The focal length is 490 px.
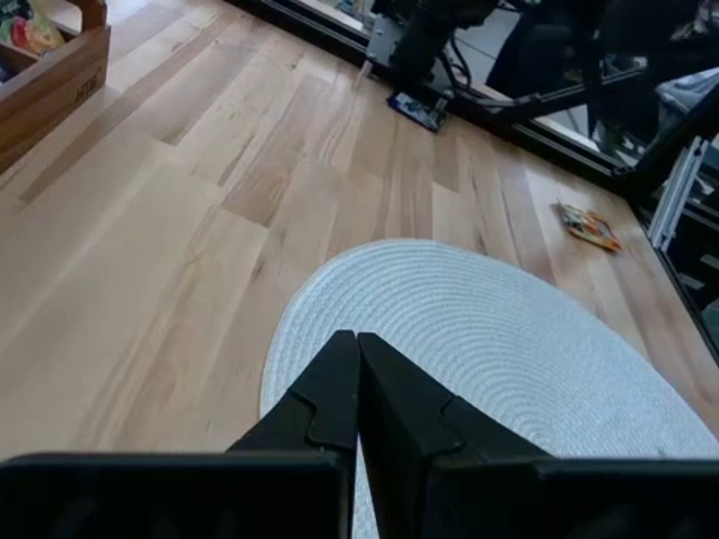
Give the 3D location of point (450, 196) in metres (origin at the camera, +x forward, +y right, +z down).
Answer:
(0.494, 0.089, -0.072)

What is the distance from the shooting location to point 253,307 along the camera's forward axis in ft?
0.943

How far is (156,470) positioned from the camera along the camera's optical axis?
3.3 centimetres

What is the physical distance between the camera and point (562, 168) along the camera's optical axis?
2.280ft

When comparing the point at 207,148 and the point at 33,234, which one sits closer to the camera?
the point at 33,234

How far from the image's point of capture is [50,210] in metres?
0.268

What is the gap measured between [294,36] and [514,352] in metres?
0.472

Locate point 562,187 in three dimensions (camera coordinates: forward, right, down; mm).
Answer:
(646, 259, -105)

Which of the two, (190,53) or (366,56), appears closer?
(190,53)

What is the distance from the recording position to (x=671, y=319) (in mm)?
523

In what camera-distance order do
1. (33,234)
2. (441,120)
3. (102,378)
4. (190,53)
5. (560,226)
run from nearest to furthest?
(102,378)
(33,234)
(190,53)
(560,226)
(441,120)

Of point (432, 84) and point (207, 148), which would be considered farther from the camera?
point (432, 84)

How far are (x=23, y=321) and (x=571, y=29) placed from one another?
528 mm

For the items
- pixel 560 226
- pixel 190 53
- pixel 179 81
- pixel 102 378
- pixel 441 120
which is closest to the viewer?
pixel 102 378

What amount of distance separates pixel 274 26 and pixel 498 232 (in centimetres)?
38.2

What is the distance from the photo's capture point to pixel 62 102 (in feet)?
1.020

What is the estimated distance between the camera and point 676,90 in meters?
0.635

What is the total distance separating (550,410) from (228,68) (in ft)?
1.380

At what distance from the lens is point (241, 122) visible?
0.422 meters

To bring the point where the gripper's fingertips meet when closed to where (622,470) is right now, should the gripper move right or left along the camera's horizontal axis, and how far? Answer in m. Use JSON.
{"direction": "right", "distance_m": 0.018}

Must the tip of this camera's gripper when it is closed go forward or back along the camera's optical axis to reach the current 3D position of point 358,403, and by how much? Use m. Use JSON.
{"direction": "back", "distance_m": 0.026}

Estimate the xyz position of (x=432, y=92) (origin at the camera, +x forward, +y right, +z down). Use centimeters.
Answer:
(63.7, 9.2, -22.9)

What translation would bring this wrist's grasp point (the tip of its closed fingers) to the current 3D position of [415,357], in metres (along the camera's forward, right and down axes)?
(0.208, 0.035, 0.037)

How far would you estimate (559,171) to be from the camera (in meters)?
0.685

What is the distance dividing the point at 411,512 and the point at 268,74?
1.683 ft

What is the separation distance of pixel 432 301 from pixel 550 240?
0.226m

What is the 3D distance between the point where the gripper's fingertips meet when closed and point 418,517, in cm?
4.8
